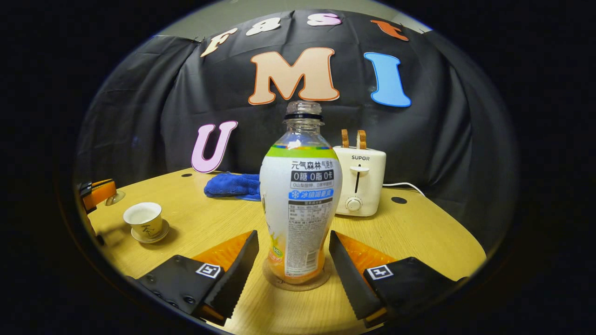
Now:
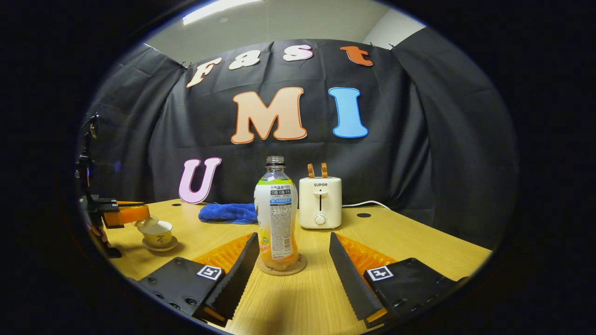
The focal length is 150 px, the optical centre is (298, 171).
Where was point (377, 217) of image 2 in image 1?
[412, 204]
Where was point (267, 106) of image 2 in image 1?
[291, 65]
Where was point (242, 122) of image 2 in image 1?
[261, 81]
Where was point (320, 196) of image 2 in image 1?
[358, 174]
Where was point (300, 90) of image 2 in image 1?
[330, 50]
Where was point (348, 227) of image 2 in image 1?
[382, 215]
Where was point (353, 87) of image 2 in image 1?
[392, 55]
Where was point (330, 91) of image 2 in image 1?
[366, 55]
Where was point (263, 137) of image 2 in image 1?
[286, 96]
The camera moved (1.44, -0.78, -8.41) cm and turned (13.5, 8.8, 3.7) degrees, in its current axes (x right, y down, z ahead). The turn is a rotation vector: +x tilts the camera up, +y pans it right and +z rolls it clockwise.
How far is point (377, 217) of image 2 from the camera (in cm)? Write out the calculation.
Same point in image 1: (412, 204)
Lens distortion: too large to triangulate
Depth by eye ≈ 36.3 cm
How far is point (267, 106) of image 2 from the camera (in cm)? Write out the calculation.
Same point in image 1: (291, 65)
Lens distortion: too large to triangulate
Depth by eye ≈ 55.7 cm
